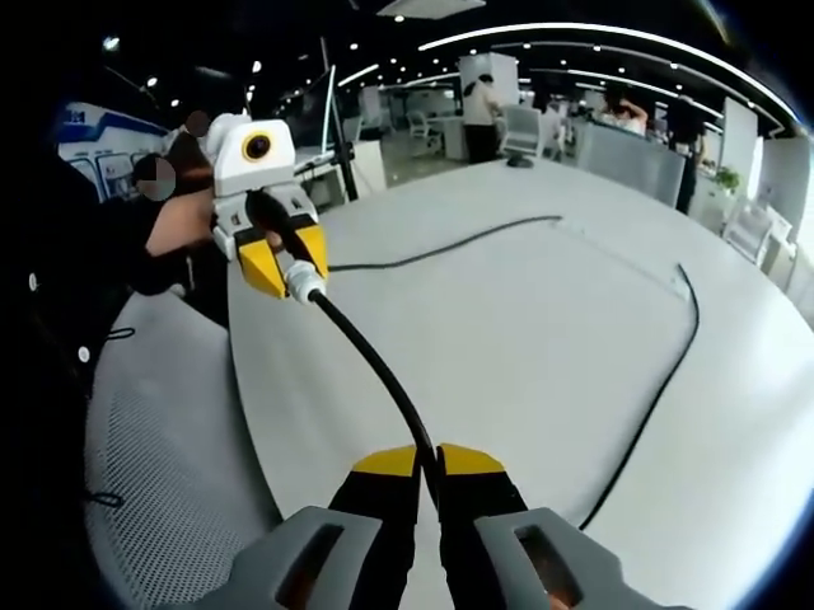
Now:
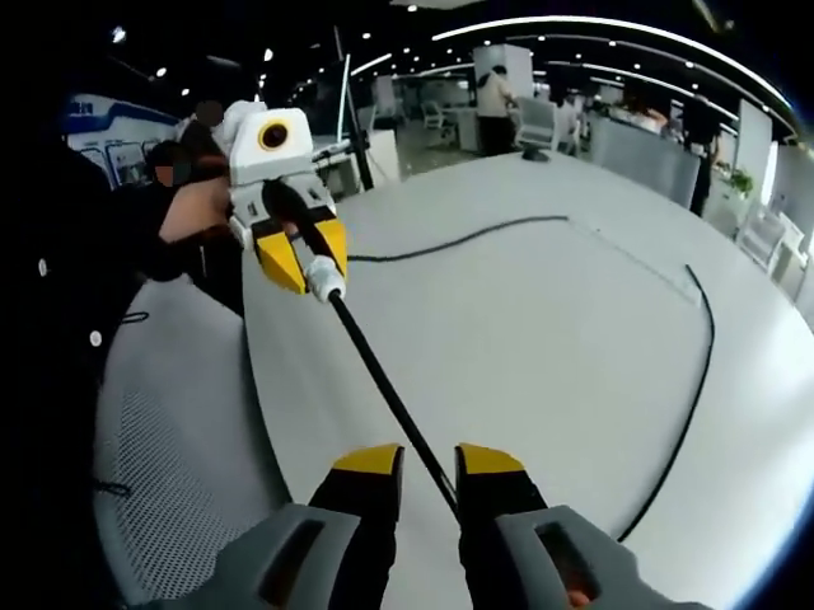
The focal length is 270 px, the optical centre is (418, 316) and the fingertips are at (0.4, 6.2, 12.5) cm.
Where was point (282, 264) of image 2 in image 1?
[263, 269]
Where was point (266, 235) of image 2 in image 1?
[248, 243]
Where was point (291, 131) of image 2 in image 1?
[274, 142]
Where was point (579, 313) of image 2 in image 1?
[567, 314]
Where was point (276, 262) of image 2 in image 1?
[257, 267]
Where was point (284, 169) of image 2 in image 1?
[266, 180]
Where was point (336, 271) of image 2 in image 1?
[315, 273]
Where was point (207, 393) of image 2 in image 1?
[193, 405]
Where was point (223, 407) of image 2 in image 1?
[208, 418]
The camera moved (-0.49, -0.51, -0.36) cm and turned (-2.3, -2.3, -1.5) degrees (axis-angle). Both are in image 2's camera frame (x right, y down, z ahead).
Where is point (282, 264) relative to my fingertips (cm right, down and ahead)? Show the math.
Match in image 1: (263, 269)
Lens distortion: too large to triangulate
Depth ≈ 14.9 cm
Right of the camera ≈ -8.3 cm
Down from the camera ≈ -3.2 cm
From the fingertips = (right, down, depth) - fingertips = (-8.3, -3.2, 14.9) - (0.4, 6.2, 12.5) = (-8.7, -9.4, 2.4) cm
If I closed now, would that point be between the fingertips? no
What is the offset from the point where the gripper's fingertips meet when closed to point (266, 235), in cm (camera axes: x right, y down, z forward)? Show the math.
Match in image 1: (248, 243)
Lens distortion: too large to triangulate
Depth ≈ 15.5 cm
Right of the camera ≈ -10.2 cm
Down from the camera ≈ -5.5 cm
From the fingertips = (right, down, depth) - fingertips = (-10.2, -5.5, 15.5) - (0.4, 6.2, 12.5) = (-10.6, -11.7, 3.0) cm
If I closed now, would that point be between the fingertips? no
